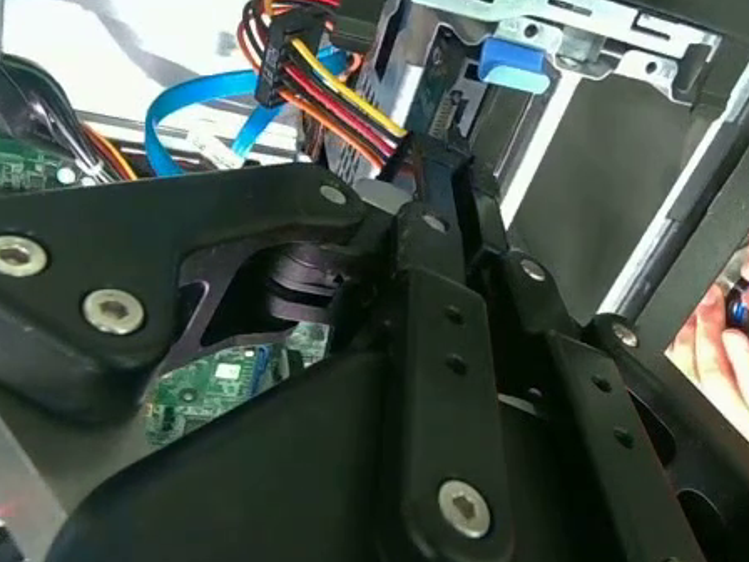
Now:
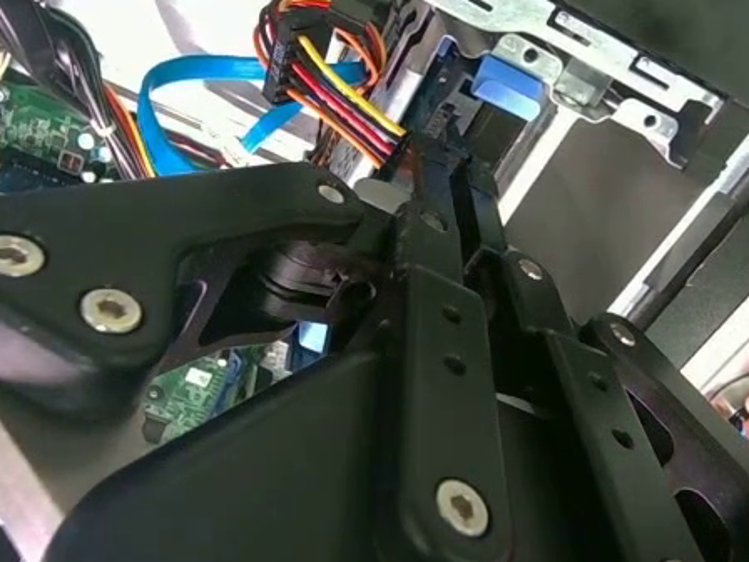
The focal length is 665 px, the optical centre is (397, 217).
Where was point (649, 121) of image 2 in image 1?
[650, 67]
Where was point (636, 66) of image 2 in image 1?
[637, 24]
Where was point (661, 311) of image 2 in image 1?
[685, 243]
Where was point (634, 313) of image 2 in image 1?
[659, 249]
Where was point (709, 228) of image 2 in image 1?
[721, 156]
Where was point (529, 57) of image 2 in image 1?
[529, 33]
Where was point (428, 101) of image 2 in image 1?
[432, 92]
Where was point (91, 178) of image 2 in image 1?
hidden
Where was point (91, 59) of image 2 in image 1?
[60, 99]
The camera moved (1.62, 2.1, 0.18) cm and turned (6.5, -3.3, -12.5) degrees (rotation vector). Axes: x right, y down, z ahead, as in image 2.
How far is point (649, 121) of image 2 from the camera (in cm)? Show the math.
Same point in image 1: (650, 67)
Lens distortion: small
Without the rotation = (650, 67) rotated by (-6.5, 3.3, 12.5) degrees = (709, 204)
Disparity in y = 204 - 121 = 83 px
Pixels from centre = 204 - 217 = -13 px
Depth = (focal length * move down - pixels from centre * move ahead) / disparity = (665 * 2.1 - (-13) * 0.18) / 83 = (1396.5 - (-2.34)) / 83 = 1398.84 / 83 = 16.9 cm
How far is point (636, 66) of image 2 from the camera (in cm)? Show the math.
Same point in image 1: (637, 24)
Lens distortion: small
Without the rotation = (637, 24) rotated by (-6.5, 3.3, 12.5) degrees = (704, 159)
Disparity in y = 159 - 66 = 93 px
Pixels from centre = 159 - 217 = -58 px
Depth = (focal length * move down - pixels from centre * move ahead) / disparity = (665 * 2.1 - (-58) * 0.18) / 93 = (1396.5 - (-10.44)) / 93 = 1406.94 / 93 = 15.1 cm
